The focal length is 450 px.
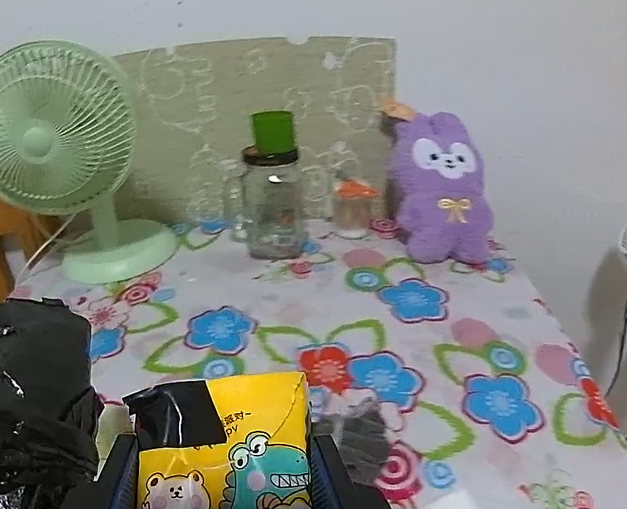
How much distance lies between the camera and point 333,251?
0.62 metres

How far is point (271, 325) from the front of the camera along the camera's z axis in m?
0.47

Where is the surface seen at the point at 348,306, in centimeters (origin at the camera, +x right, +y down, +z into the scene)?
(3.9, 5.7, 50.1)

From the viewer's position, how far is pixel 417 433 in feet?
1.11

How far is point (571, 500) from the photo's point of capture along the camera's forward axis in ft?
0.89

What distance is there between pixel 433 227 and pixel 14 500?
21.98 inches

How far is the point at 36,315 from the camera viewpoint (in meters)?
0.13

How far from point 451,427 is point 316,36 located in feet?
1.75

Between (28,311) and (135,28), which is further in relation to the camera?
(135,28)

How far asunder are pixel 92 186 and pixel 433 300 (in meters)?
0.42

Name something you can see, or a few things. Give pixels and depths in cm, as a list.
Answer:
- mint-green desk fan (53, 162): 42.9 cm
- purple plush rabbit (444, 191): 58.2 cm
- flower-patterned tablecloth (484, 345): 44.1 cm

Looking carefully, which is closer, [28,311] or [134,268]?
[28,311]

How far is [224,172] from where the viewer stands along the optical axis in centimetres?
69.1

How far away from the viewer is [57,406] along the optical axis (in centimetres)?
11.2

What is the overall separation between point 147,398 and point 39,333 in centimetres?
4.8

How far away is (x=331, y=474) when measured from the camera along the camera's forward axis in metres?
0.09

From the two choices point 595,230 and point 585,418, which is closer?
point 585,418

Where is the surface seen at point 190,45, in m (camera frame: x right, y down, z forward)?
(-0.163, -0.314, 0.598)
